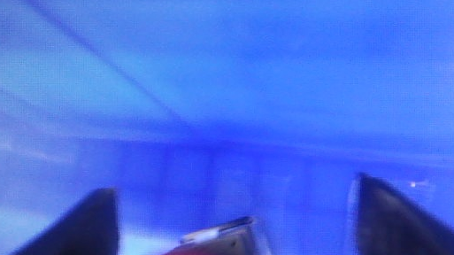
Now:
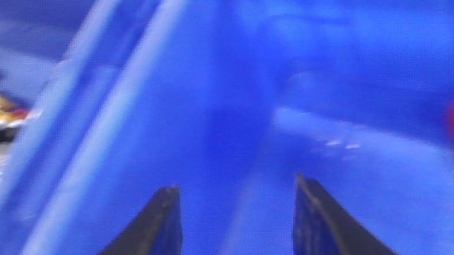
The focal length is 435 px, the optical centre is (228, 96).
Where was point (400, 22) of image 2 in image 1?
[21, 61]
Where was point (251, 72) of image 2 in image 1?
out of view
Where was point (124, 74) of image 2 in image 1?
out of view
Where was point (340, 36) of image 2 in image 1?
out of view
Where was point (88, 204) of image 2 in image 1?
out of view
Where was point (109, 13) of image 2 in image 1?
out of view
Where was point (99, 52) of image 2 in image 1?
out of view
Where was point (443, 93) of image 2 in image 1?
[190, 140]
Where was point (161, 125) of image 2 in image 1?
out of view
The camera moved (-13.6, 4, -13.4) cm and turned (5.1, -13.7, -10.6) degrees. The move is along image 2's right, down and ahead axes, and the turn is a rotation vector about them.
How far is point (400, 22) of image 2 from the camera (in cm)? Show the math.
In image 1: (21, 61)
Lens distortion: small
Without the rotation = (21, 61) rotated by (-5.1, 13.7, 10.6) degrees = (143, 76)
Parallax in x = 143 - 400 = -257 px
Pixels from centre = 143 - 228 = -85 px
Depth = (focal length * move right - pixels from centre * move ahead) / parallax = (435 * (-13.6) - (-85) * (-13.4)) / (-257) = (-5916 - 1139) / (-257) = -7055 / (-257) = 27.5 cm
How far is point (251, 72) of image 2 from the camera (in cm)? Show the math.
In image 1: out of view, so can't triangulate
Depth by eye ≈ 33.3 cm
